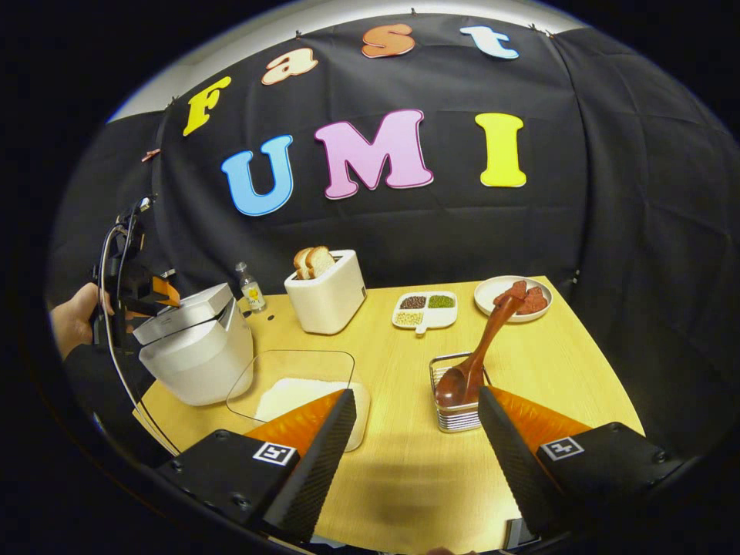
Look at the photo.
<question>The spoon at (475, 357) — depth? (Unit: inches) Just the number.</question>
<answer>10.9</answer>
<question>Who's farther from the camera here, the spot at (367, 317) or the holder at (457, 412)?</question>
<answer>spot at (367, 317)</answer>
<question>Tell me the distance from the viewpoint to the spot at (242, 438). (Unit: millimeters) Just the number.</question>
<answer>70</answer>
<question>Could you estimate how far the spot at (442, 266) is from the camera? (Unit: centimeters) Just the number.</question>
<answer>80.4</answer>
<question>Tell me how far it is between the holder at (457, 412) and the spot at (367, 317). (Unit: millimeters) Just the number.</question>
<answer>396</answer>
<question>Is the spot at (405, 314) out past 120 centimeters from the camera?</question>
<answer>nope</answer>
